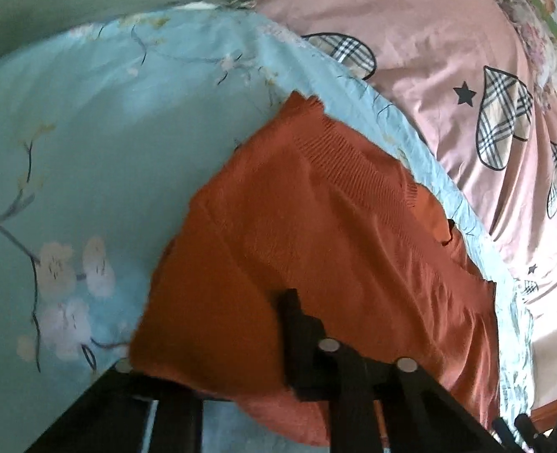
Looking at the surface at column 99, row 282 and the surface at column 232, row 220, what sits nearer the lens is the surface at column 99, row 282.
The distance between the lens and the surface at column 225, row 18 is 276 mm.
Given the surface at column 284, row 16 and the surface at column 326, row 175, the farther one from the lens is the surface at column 284, row 16.
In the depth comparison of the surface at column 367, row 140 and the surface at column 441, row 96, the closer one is the surface at column 367, row 140.
